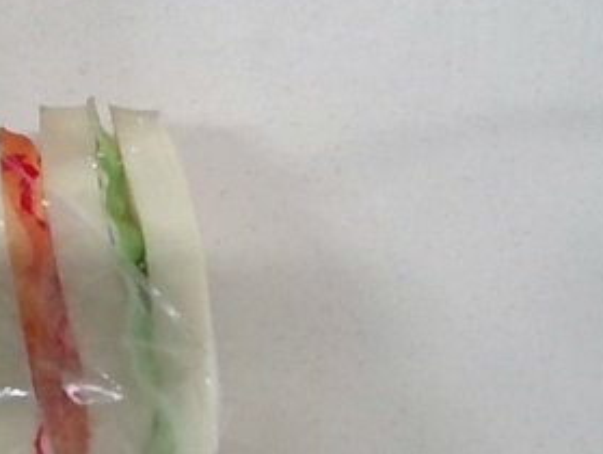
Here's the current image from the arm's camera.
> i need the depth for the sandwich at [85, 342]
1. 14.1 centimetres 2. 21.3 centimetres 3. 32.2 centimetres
1. 14.1 centimetres
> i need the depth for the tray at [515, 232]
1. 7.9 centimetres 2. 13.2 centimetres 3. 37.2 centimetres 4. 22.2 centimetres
4. 22.2 centimetres
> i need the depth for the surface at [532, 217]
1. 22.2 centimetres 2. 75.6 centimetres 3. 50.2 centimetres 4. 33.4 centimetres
1. 22.2 centimetres
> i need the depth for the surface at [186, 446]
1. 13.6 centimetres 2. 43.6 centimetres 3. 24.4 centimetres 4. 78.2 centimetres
1. 13.6 centimetres
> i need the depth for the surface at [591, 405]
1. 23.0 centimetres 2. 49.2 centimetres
1. 23.0 centimetres
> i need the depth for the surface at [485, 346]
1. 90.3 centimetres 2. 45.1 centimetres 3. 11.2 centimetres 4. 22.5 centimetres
4. 22.5 centimetres
